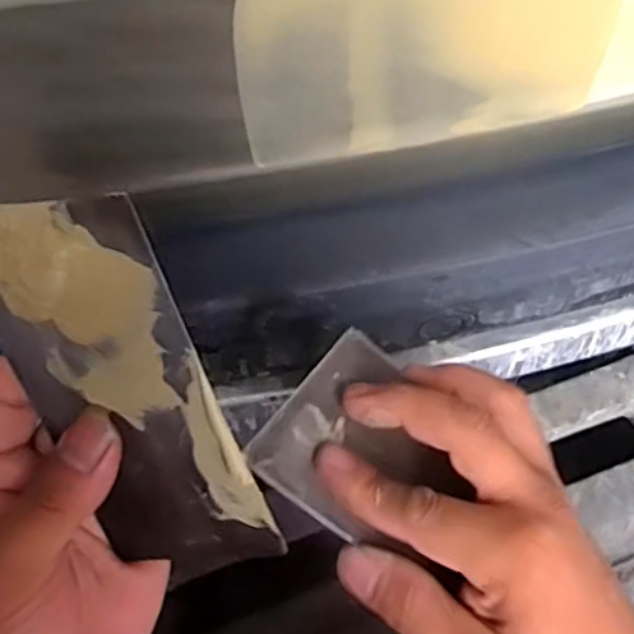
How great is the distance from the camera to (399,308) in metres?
0.386

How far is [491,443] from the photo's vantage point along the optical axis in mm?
273

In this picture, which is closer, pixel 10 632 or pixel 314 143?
pixel 10 632

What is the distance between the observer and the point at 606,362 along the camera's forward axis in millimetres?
1002

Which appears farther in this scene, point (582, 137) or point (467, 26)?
point (582, 137)

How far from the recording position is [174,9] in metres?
0.249

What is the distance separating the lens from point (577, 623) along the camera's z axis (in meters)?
0.259

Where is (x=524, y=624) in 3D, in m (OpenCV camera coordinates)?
(0.071, 0.104, 0.256)

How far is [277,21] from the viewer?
258mm

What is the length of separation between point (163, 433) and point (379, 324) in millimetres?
174

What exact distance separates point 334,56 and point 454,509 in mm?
175

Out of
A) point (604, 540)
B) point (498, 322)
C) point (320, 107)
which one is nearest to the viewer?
point (320, 107)

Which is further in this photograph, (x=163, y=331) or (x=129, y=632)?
(x=129, y=632)

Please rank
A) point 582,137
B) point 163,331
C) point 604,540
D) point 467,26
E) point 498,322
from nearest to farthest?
point 163,331 → point 467,26 → point 582,137 → point 498,322 → point 604,540

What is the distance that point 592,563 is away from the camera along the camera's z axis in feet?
0.885

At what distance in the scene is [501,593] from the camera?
0.843ft

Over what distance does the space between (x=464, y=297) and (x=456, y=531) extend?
15.0cm

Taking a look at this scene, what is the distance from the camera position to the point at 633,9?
0.278 m

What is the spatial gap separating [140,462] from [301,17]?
16.3cm

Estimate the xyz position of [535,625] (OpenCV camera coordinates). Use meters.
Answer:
(0.075, 0.105, 0.257)

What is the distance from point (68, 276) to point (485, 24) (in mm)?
180

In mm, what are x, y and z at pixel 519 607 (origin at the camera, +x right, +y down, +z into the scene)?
(70, 98, 255)

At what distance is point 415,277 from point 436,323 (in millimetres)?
37
